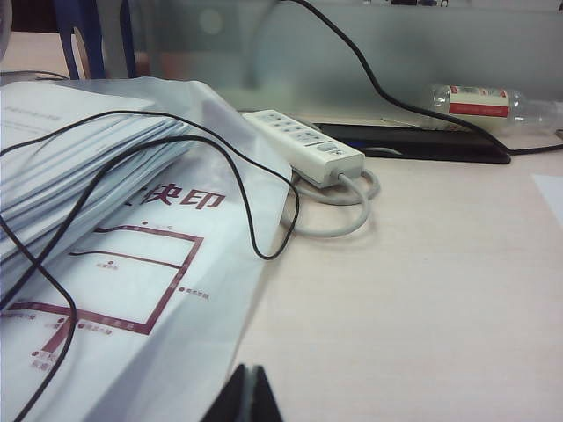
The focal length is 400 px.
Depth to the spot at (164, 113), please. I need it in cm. Roughly 39.7 centimetres
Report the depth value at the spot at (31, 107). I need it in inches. Roughly 15.7 inches
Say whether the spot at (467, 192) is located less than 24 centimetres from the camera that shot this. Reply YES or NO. NO
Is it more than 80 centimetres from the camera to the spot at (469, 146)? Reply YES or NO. NO
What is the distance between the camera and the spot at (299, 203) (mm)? Roughly 423 millimetres
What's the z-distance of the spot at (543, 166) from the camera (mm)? Roughly 512 millimetres
